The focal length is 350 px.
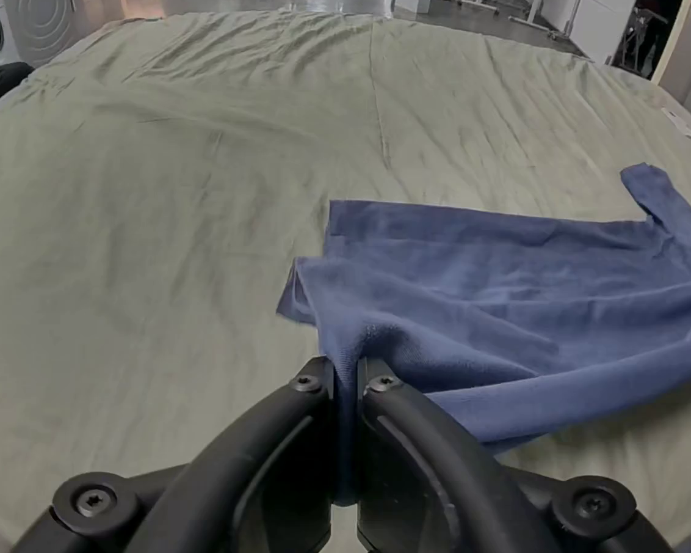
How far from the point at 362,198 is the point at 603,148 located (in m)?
0.472

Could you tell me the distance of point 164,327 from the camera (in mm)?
262

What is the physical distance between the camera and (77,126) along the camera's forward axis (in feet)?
1.323

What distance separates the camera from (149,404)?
0.747ft

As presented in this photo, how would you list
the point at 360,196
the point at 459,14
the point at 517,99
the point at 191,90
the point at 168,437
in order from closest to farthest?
the point at 168,437 < the point at 360,196 < the point at 191,90 < the point at 517,99 < the point at 459,14

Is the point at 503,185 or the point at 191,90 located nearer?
the point at 503,185

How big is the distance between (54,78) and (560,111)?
43.05 inches

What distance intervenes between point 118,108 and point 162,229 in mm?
305

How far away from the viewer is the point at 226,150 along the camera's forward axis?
38.5 centimetres

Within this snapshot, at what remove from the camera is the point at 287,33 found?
63.5cm

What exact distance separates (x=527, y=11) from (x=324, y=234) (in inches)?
182.35

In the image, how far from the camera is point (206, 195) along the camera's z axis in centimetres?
34.4

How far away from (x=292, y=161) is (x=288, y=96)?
15.9 centimetres

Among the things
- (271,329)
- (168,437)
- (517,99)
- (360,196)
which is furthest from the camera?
(517,99)

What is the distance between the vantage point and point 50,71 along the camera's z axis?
0.534m

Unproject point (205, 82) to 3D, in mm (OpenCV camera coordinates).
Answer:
(-237, -312, 483)

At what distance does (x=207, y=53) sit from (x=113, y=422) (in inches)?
25.85

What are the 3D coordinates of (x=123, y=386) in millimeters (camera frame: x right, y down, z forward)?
(-170, 93, 231)

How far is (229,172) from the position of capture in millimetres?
366

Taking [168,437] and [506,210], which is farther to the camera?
[506,210]

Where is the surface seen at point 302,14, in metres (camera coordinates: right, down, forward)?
(-0.118, -0.689, 0.738)

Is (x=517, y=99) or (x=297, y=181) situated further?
(x=517, y=99)

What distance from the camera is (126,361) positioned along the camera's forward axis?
24.2cm
